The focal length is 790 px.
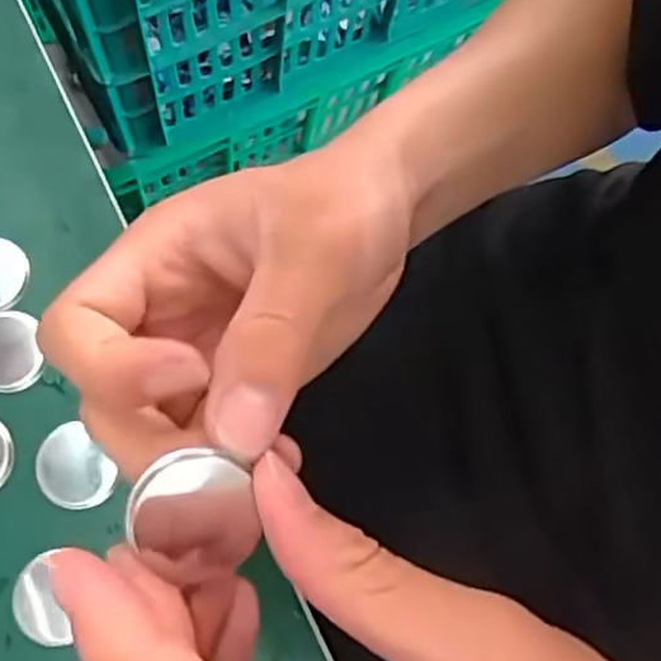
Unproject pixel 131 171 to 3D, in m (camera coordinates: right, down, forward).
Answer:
(-0.176, -0.140, 0.673)

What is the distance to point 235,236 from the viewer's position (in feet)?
0.69

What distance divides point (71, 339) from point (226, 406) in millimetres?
41

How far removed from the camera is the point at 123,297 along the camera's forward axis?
0.644ft

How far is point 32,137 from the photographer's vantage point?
1.031 ft

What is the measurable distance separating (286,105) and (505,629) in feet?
1.98

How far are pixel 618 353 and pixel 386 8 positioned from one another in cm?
43.3

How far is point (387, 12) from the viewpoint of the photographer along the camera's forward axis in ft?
2.25

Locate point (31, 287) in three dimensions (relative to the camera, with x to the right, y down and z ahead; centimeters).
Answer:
(-12.0, -1.7, 30.5)

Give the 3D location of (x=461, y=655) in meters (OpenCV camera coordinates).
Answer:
(0.025, 0.063, 0.164)

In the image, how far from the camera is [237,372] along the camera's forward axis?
18.1 cm

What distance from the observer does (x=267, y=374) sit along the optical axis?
0.601 ft

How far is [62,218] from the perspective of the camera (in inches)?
12.30

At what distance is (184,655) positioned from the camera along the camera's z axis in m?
0.14

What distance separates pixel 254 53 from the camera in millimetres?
634

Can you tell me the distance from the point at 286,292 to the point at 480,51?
184 millimetres

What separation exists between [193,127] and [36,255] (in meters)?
0.40
